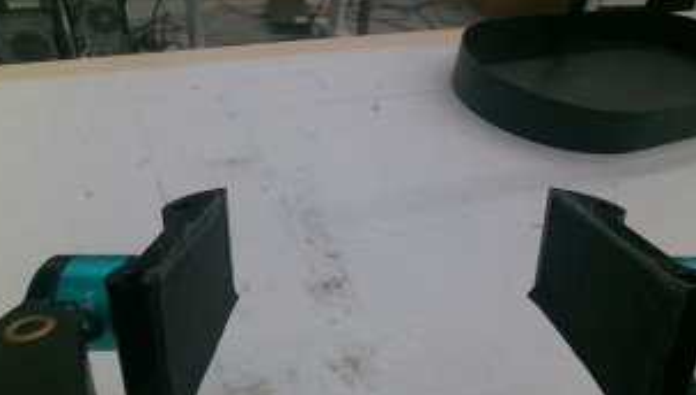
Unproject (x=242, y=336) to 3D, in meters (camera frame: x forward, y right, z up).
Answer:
(0.182, -0.039, -0.052)

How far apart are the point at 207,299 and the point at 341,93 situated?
0.272 metres

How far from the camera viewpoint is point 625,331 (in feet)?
0.266

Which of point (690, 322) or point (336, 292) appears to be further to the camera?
point (336, 292)

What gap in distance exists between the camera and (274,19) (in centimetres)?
215.7

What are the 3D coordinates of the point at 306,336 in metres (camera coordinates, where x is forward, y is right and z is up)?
(0.185, -0.016, -0.052)

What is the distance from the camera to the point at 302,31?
2147 mm

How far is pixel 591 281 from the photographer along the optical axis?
92mm

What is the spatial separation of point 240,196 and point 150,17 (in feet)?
6.428

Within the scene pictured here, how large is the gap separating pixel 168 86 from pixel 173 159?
87mm

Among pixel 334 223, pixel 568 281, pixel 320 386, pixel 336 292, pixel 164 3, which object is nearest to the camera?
pixel 568 281

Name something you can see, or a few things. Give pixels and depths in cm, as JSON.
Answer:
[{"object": "tray", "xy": [625, 115], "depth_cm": 29.9}]

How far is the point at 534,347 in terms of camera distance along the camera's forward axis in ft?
0.628

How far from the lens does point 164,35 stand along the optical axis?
6.173 ft

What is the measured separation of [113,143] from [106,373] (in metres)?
0.148

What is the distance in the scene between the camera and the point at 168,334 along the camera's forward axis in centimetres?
7.5

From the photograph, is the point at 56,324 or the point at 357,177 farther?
the point at 357,177

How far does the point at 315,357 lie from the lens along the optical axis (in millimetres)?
178
